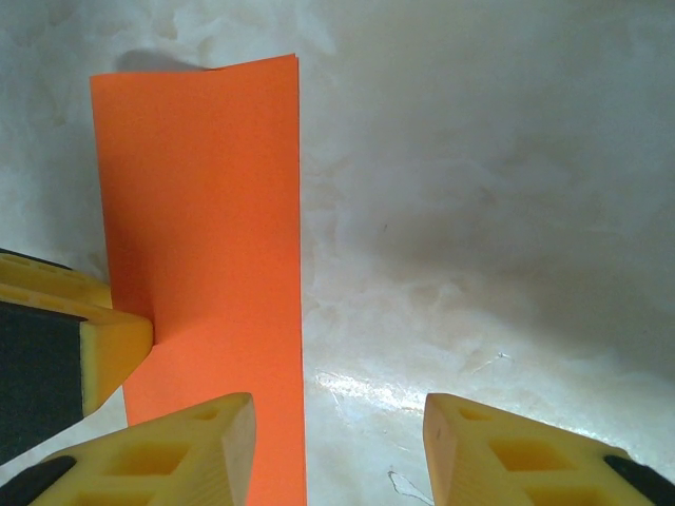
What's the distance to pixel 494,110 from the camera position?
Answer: The photo places pixel 494,110 at a depth of 10.6cm.
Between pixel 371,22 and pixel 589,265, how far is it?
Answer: The real-world distance between pixel 589,265 and pixel 371,22 is approximately 8.8cm.
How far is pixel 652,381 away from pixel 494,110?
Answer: The distance separating pixel 652,381 and pixel 494,110 is roughly 7.7cm.
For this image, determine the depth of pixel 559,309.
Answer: The distance from the camera to pixel 559,309 is 10.6cm.
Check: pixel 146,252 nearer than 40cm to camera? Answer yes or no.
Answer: Yes.
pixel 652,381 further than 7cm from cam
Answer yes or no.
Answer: Yes.
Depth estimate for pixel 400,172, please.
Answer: Pixel 400,172 is at a depth of 12.1cm.
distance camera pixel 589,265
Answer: The distance from the camera to pixel 589,265 is 10.2cm.
